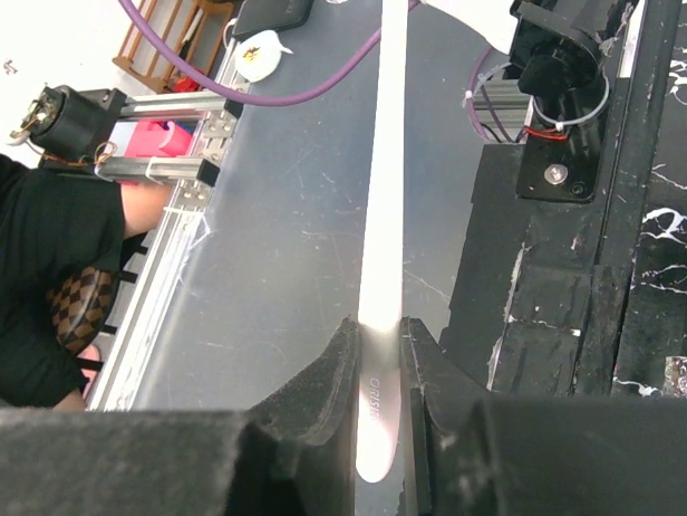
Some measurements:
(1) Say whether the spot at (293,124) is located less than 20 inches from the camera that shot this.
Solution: No
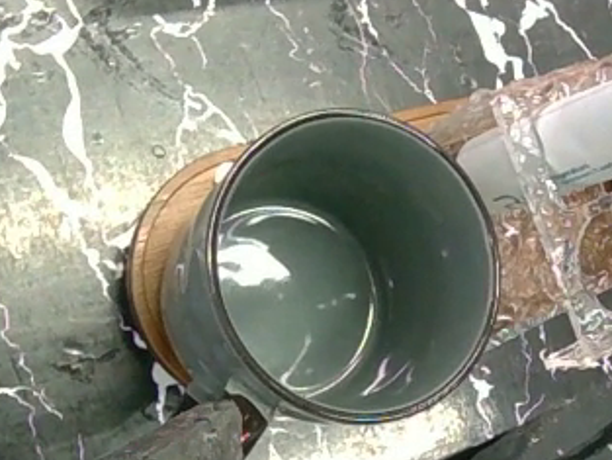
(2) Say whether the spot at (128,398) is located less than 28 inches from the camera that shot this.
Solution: Yes
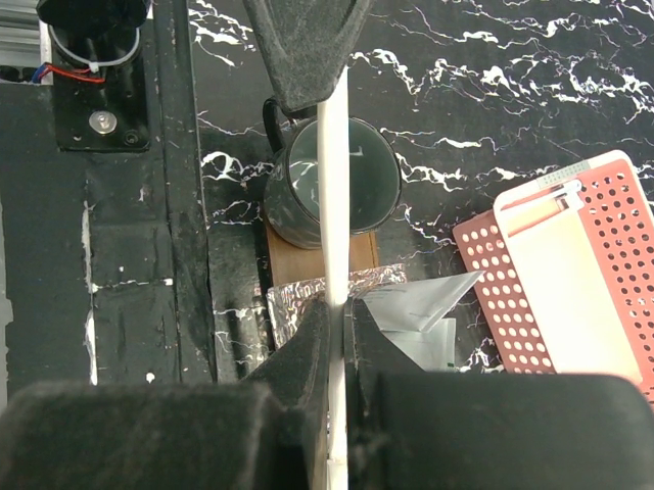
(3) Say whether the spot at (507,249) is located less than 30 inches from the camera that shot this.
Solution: Yes
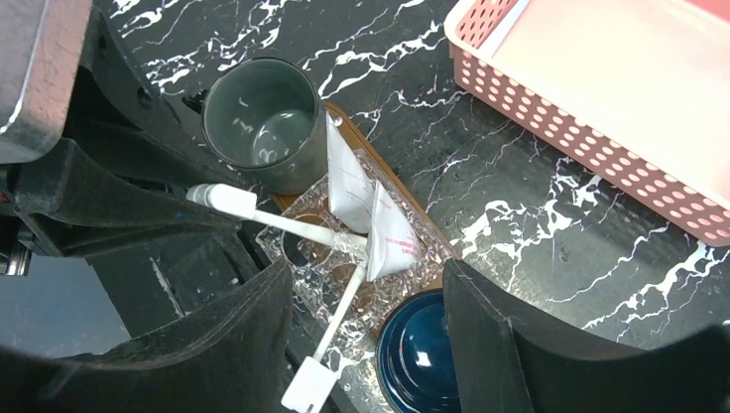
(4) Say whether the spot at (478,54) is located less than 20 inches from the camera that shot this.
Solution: Yes
